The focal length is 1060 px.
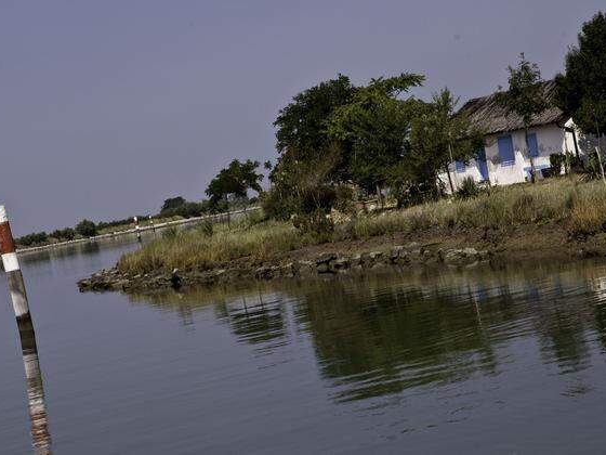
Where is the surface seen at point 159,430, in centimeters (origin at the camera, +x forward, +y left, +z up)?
(1274, 173, -246)

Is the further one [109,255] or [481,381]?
[109,255]

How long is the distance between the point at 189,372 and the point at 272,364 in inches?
57.4

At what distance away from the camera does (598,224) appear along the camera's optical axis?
89.8 feet

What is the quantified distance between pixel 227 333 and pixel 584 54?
2958 cm

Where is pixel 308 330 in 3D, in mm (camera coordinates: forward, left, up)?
(19851, -112, -1943)

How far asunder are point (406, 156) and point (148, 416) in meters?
32.1

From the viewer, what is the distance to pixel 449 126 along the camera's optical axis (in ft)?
142

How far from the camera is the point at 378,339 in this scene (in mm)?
17343

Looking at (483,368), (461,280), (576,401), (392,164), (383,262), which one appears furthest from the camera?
(392,164)

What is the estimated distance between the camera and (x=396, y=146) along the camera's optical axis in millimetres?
45660

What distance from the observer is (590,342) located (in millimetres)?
13834

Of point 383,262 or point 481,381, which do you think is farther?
point 383,262

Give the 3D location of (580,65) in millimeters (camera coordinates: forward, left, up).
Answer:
(46240, -12084, 7045)

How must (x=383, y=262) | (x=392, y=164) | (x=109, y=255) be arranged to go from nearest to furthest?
(x=383, y=262) < (x=392, y=164) < (x=109, y=255)

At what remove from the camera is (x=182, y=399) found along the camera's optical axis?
14.6m

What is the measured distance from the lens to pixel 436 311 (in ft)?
64.6

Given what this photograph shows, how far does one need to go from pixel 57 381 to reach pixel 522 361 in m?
8.44

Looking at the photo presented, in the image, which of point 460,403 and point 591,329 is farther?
point 591,329

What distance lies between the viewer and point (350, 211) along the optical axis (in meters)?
43.0

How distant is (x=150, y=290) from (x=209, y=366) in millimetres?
20744

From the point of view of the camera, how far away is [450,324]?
17682 millimetres

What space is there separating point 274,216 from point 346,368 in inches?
1417
